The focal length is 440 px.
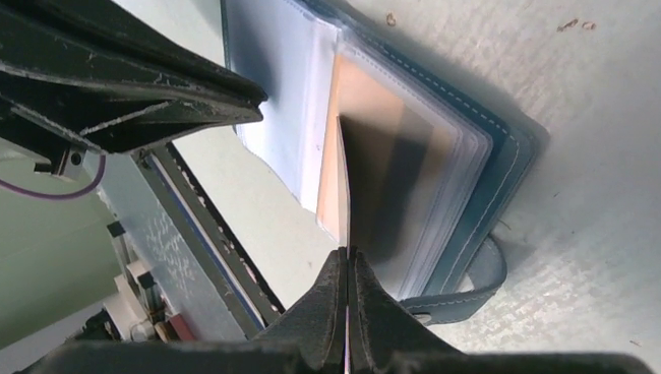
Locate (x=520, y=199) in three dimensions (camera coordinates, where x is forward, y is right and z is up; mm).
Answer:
(127, 56, -4)

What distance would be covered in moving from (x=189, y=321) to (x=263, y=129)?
0.574m

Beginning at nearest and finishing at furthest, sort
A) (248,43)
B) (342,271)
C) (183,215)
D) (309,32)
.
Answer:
(342,271) < (309,32) < (248,43) < (183,215)

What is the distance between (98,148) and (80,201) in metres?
1.533

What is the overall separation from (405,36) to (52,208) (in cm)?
168.0

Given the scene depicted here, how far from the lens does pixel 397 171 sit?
0.485 feet

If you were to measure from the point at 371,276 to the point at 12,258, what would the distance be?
1839 mm

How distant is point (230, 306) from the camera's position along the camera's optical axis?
17.41 inches

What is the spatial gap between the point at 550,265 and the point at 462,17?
7.7 cm

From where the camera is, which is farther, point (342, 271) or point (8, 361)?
point (8, 361)

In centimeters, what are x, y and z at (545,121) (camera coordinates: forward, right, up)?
(11.2, 5.6, 1.7)

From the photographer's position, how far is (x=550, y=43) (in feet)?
0.340

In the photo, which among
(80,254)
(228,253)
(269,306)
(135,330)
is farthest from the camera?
(80,254)

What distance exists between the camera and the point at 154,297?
0.867 m

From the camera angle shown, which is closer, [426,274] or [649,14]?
[649,14]

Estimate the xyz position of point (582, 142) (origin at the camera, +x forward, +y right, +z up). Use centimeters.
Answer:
(10.7, 6.3, 1.1)

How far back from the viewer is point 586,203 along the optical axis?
11.2 cm

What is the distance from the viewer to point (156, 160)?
44.6 centimetres

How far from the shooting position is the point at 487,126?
0.393ft

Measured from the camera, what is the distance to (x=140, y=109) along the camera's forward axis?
0.193 m

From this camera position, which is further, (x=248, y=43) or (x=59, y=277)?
(x=59, y=277)

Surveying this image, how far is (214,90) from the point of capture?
0.617ft

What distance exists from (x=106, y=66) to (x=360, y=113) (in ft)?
0.321
